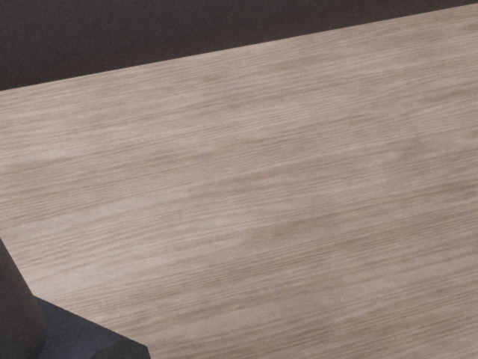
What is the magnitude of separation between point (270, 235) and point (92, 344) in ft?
0.925

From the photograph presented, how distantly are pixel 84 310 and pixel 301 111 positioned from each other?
0.246 meters

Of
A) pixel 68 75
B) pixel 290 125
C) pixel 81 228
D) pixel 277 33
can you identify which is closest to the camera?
pixel 68 75

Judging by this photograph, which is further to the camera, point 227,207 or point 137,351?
point 227,207

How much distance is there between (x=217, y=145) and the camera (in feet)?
2.579

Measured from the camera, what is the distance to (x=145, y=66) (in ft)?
2.845

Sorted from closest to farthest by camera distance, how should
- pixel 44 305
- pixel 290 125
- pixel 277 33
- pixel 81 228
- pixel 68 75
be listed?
pixel 68 75
pixel 277 33
pixel 44 305
pixel 81 228
pixel 290 125

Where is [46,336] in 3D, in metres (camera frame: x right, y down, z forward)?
(-0.075, 0.061, 0.441)

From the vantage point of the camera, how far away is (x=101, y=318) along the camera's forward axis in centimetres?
65.1

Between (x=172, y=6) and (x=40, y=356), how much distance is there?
161 millimetres

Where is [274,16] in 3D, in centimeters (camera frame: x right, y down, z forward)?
(1.2, -5.3, 37.0)

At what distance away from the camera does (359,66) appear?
86.9cm

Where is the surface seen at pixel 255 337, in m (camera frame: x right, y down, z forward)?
(0.009, 0.089, 0.639)

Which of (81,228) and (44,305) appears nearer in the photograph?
(44,305)

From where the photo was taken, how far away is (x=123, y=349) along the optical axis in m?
0.454

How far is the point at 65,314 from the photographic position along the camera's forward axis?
1.515 ft

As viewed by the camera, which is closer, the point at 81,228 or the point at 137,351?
the point at 137,351

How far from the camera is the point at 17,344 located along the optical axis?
41.4 cm

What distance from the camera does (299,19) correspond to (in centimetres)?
37.9

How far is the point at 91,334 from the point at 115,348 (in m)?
0.011

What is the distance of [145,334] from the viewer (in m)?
0.641

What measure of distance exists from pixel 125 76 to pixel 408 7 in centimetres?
46.5

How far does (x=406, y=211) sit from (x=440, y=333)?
0.361 feet
